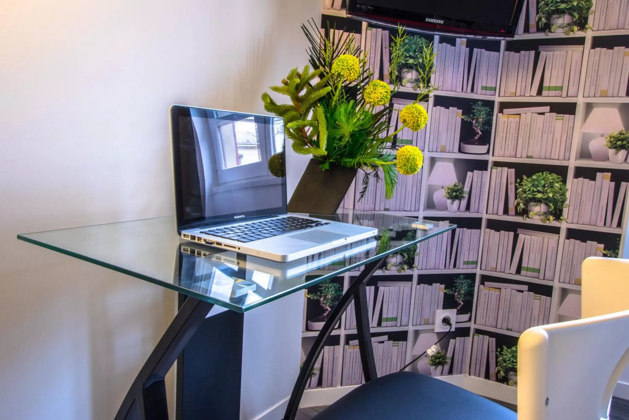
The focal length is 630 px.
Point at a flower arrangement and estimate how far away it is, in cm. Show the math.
Location: (351, 109)
Endpoints: (294, 68), (419, 169)
Size in the image = sqrt((419 - 294)^2 + (169 - 68)^2) = 161 px
Actual size ≈ 33.8 cm
Distance from the camera = focal length * actual size / size in the image = 630 * 33.8 / 161 = 132.3 cm
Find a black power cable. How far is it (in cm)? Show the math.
Location: (445, 335)
Endpoints: (399, 371), (451, 323)
Size in the image = sqrt((451 - 399)^2 + (371 - 323)^2) = 71 px
Actual size ≈ 22.9 cm
Distance from the camera = focal length * actual size / size in the image = 630 * 22.9 / 71 = 203.2 cm
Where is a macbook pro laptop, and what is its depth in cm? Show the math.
Location: (242, 188)
Endpoints: (170, 122), (316, 252)
Size in the image = sqrt((316 - 170)^2 + (252 - 122)^2) = 195 px
Actual size ≈ 35.1 cm
Distance from the camera = focal length * actual size / size in the image = 630 * 35.1 / 195 = 113.4 cm
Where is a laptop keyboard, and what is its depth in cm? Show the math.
Location: (265, 228)
Endpoints: (200, 232), (329, 222)
Size in the image = sqrt((329 - 200)^2 + (232 - 222)^2) = 129 px
Actual size ≈ 22.6 cm
Distance from the camera = focal length * actual size / size in the image = 630 * 22.6 / 129 = 110.4 cm
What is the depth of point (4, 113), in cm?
102.5
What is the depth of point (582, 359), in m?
0.85
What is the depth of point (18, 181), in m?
1.05
